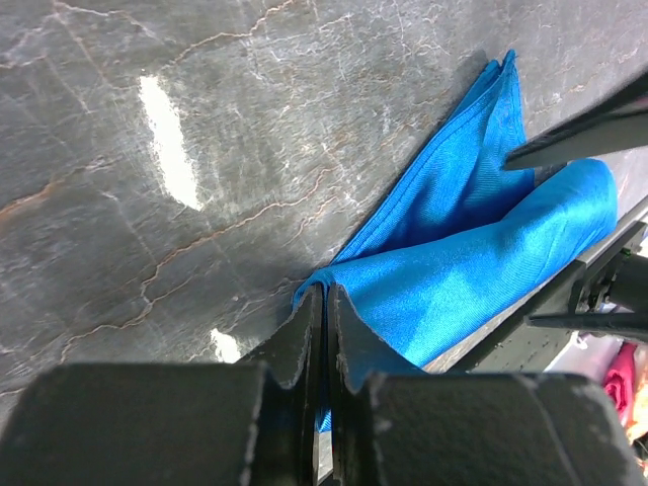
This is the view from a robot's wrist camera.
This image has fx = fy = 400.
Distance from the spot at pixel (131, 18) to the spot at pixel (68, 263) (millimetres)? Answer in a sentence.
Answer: The distance of the spot at pixel (68, 263) from the spot at pixel (131, 18) is about 60mm.
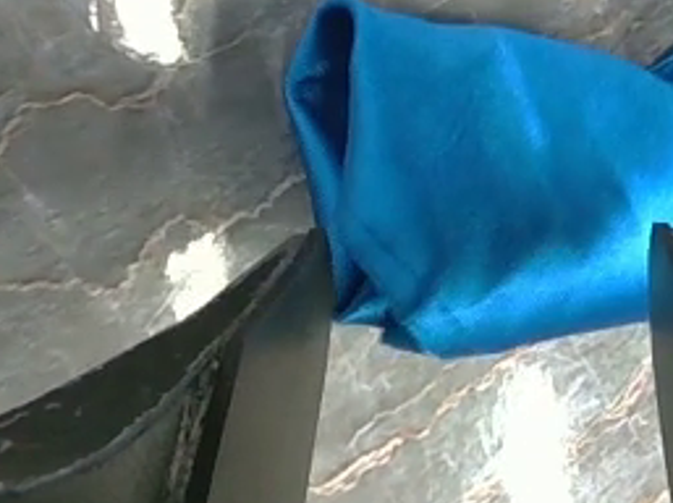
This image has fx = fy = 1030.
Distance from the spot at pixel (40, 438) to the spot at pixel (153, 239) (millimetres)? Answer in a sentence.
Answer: The distance of the spot at pixel (153, 239) from the spot at pixel (40, 438) is about 83mm.
